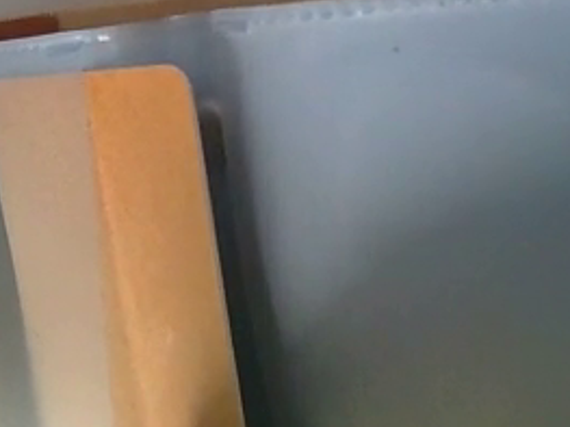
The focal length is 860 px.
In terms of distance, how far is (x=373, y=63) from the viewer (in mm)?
79

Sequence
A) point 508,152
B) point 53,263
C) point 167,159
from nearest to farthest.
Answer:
point 508,152 < point 167,159 < point 53,263

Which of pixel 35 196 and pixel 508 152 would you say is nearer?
pixel 508 152

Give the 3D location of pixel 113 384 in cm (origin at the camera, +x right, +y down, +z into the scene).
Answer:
(-2.3, 2.3, 11.4)

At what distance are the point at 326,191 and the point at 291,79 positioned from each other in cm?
1.2

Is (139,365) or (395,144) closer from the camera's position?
(395,144)

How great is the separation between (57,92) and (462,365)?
60 mm

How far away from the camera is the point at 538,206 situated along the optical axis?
0.235ft

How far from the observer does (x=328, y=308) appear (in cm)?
8.9

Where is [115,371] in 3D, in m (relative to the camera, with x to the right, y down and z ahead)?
(-0.022, 0.021, 0.113)

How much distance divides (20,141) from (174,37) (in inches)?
1.31

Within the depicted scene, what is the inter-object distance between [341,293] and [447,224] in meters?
0.01

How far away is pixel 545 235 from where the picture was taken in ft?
0.23

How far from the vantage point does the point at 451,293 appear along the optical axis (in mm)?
80

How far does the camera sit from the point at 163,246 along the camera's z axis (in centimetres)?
10.0

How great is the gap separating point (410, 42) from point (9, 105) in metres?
0.06

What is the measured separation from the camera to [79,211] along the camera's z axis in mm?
110

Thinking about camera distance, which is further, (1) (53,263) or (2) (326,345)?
(1) (53,263)

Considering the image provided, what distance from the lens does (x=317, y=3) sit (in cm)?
8.2

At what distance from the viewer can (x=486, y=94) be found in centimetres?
7.3

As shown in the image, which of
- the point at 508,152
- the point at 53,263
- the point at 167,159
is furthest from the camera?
the point at 53,263

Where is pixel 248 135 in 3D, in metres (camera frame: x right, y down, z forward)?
(-0.004, -0.008, 0.091)
